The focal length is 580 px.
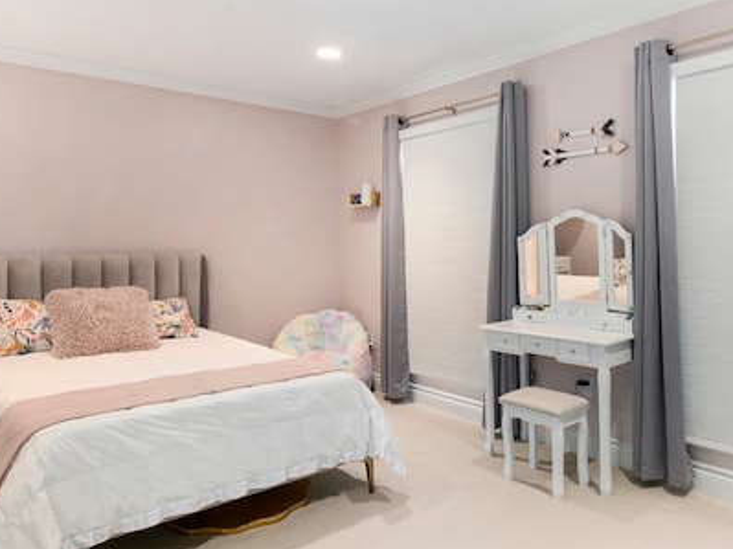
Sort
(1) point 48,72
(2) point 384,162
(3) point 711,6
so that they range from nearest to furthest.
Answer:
1. (3) point 711,6
2. (1) point 48,72
3. (2) point 384,162

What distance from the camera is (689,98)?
9.15ft

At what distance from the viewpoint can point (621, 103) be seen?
3129 millimetres

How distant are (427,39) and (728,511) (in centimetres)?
306

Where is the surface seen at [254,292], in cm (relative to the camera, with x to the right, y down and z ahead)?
(-92, 15, 495)

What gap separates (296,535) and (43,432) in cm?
111

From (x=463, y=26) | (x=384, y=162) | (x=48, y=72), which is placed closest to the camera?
(x=463, y=26)

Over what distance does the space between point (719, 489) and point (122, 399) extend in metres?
2.80

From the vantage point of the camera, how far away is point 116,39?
3.61 m

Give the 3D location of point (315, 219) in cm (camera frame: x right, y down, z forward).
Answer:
(-45, -50, 529)

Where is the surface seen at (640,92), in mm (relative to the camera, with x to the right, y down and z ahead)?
(1438, -953, 2912)

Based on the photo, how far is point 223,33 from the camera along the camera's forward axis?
138 inches

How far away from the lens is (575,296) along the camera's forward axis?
3.36 m

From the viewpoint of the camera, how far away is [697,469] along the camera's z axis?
2.85 meters

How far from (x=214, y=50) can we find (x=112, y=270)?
165 centimetres

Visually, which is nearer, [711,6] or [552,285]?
[711,6]

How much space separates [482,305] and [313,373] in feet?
5.33

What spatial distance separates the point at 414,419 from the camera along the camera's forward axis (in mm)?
4264

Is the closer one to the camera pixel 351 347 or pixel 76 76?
pixel 76 76

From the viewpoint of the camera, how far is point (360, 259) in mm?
5195

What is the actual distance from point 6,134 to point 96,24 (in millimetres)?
1055

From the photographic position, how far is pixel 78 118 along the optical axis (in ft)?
13.5

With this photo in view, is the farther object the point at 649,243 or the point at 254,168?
the point at 254,168
